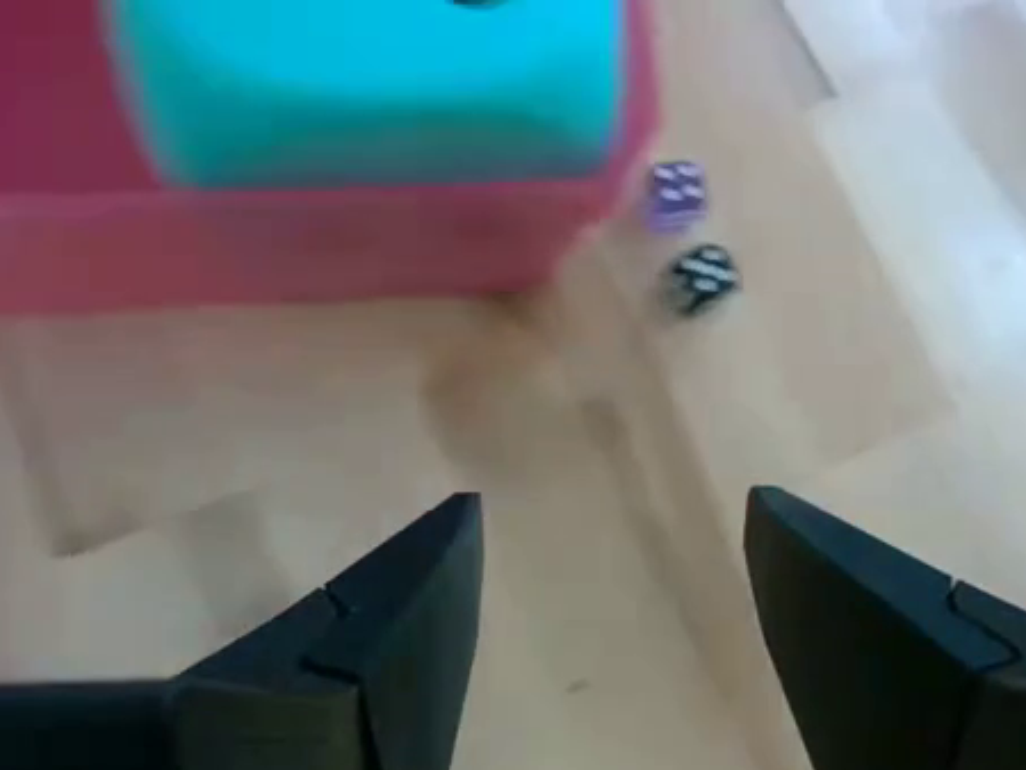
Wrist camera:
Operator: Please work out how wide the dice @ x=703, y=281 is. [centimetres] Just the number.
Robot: 1.8
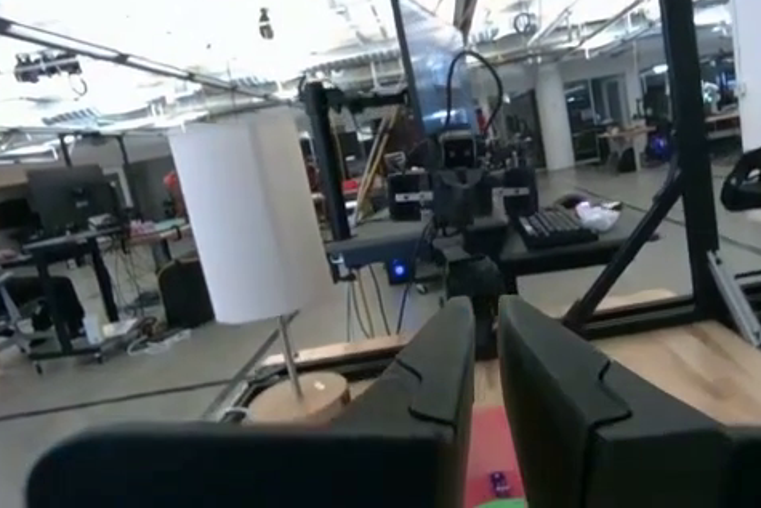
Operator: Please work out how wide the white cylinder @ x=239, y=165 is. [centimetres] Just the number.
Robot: 14.9
